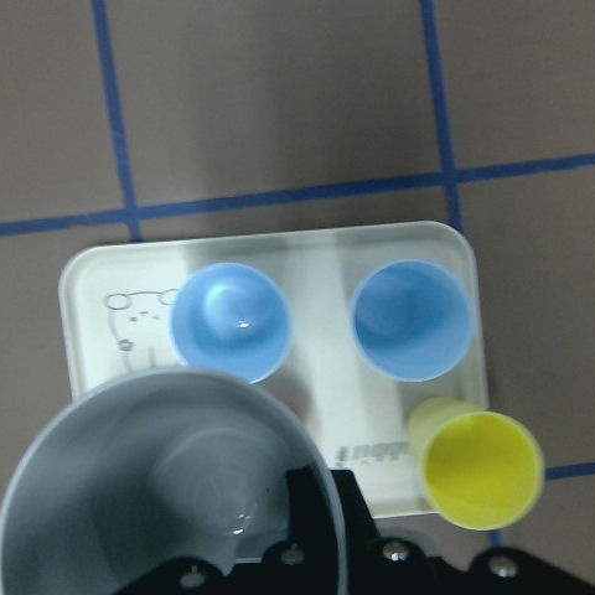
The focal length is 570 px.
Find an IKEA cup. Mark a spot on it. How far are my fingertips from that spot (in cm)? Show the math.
Where the fingertips would meet: at (323, 506), depth ≈ 16.0 cm
IKEA cup: at (480, 461), depth ≈ 37.6 cm
Ahead = object depth - fingertip depth = 37.6 - 16.0 = 21.6 cm
Right of the fingertips ≈ 11.9 cm
Down from the fingertips ≈ 4.8 cm
Straight-line distance = sqrt(ahead^2 + right^2 + down^2) = sqrt(21.6^2 + 11.9^2 + 4.8^2) = 25.1 cm
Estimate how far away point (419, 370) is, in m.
0.357
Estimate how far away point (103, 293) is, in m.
0.407
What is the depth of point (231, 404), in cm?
18.3
